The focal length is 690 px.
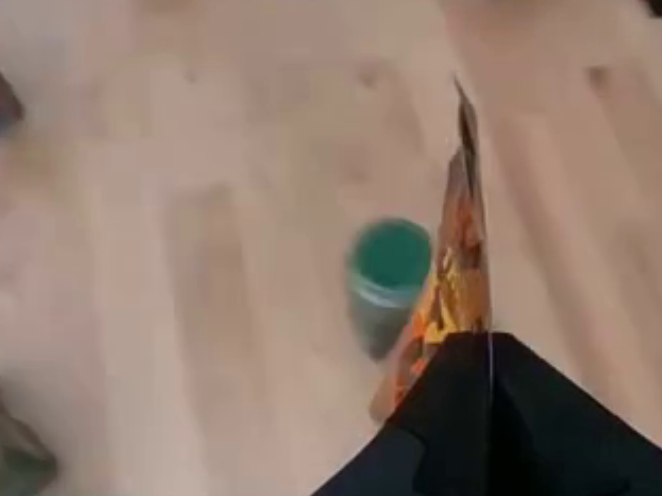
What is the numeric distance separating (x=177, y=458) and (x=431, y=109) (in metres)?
0.295

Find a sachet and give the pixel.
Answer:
(450, 280)

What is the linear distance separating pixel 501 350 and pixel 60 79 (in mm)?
501

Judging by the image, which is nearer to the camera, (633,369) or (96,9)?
(633,369)

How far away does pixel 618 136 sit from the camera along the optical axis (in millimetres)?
492

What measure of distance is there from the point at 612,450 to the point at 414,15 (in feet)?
1.713

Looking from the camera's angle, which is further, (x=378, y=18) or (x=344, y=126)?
(x=378, y=18)

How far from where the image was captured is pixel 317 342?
436 mm

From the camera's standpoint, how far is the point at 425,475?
6.3 cm

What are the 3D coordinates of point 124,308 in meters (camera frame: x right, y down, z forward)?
(-0.128, 0.038, 0.451)

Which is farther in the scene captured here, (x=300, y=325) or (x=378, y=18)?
(x=378, y=18)

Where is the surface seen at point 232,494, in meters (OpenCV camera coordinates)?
(-0.055, 0.141, 0.401)

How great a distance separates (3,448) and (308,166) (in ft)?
0.826

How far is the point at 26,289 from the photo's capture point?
459 mm

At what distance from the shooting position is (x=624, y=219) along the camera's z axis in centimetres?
46.3

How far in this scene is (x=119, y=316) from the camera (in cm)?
44.9

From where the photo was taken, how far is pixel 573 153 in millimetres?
487

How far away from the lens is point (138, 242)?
470 mm
